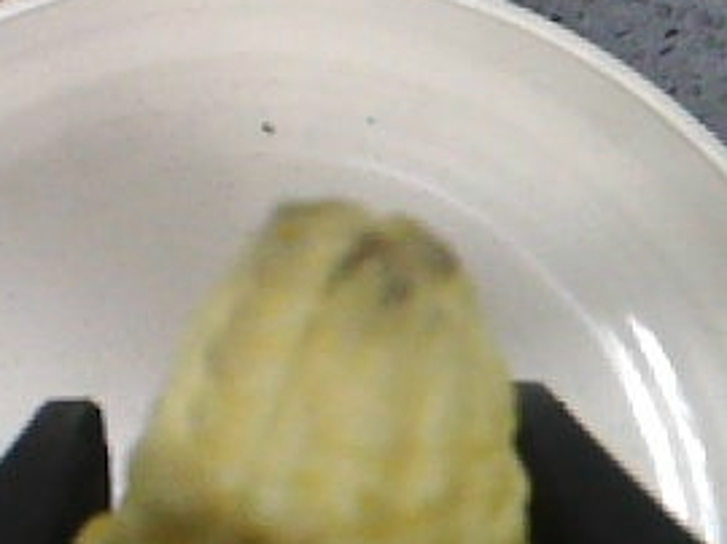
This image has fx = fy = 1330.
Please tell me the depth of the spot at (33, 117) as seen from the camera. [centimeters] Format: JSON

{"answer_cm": 20.2}

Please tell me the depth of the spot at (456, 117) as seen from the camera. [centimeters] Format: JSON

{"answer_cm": 20.8}

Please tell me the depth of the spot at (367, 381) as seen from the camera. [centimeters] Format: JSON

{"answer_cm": 9.7}

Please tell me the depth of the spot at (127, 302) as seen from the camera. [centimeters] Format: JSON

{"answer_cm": 21.3}

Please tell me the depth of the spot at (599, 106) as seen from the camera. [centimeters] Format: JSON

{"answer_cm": 20.1}

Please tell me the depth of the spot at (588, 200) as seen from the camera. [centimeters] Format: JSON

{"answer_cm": 21.1}

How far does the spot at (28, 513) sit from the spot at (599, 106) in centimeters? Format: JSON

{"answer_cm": 12.6}

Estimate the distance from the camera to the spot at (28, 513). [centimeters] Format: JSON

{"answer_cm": 9.9}

